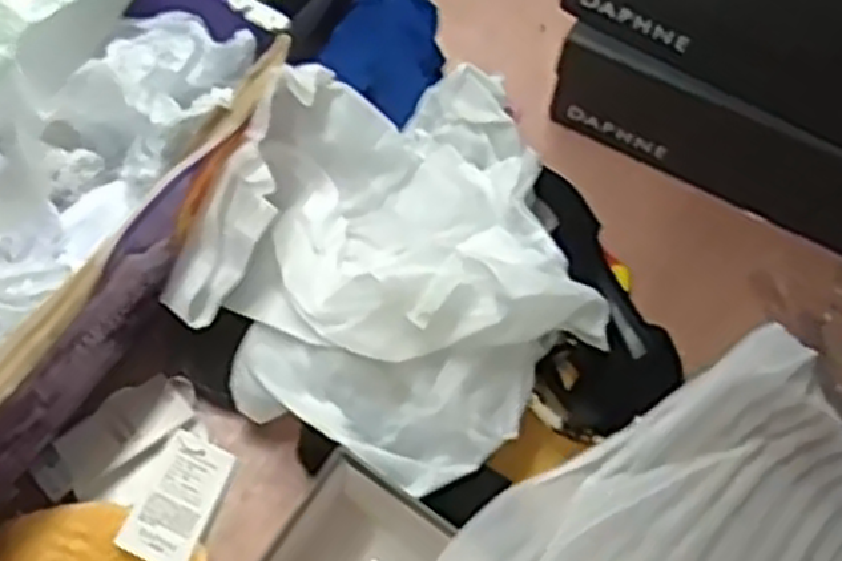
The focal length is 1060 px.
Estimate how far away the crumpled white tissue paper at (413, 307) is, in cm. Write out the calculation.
Opposite edges: (495, 76), (311, 426)
True size: about 22.9 cm
Size in the image = sqrt((495 - 311)^2 + (426 - 76)^2) = 395 px
Depth = focal length * true size / size in the image = 1060 * 22.9 / 395 = 61.5 cm
